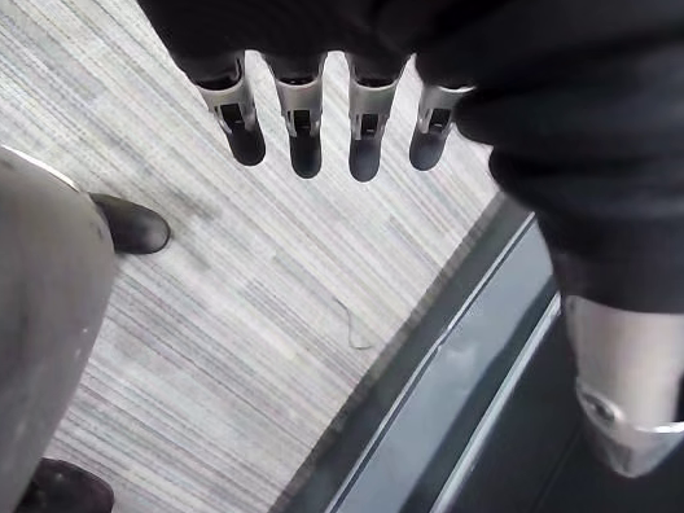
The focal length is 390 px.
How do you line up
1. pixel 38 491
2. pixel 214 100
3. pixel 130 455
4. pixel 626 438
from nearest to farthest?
pixel 626 438
pixel 214 100
pixel 38 491
pixel 130 455

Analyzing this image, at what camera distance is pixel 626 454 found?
0.084 metres

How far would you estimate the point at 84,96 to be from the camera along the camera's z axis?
0.507 m

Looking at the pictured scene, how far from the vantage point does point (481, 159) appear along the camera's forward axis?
0.719 m

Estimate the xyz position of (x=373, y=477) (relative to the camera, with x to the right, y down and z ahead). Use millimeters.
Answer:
(42, 293, 514)

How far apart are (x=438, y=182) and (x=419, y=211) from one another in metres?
0.067

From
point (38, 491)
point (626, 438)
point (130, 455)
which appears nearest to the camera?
point (626, 438)

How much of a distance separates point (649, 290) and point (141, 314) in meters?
0.568

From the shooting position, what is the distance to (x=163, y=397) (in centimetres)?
53.7

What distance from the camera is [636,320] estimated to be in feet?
0.221

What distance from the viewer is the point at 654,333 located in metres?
0.067

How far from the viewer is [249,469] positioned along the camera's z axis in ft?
1.882

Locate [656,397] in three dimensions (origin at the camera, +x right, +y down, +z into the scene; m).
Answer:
(0.060, 0.027, 0.074)

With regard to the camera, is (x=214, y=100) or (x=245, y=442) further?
(x=245, y=442)

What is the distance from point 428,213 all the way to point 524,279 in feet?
0.618

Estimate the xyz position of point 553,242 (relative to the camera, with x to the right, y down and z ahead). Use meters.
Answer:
(0.040, -0.003, 0.073)

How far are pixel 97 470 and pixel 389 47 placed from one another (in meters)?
0.634

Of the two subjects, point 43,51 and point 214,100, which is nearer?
point 214,100

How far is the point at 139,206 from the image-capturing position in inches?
20.23

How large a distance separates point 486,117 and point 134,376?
579mm

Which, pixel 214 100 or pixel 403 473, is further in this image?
pixel 403 473

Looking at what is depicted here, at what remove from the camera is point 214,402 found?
558 millimetres

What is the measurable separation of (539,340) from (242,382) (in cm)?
46.5
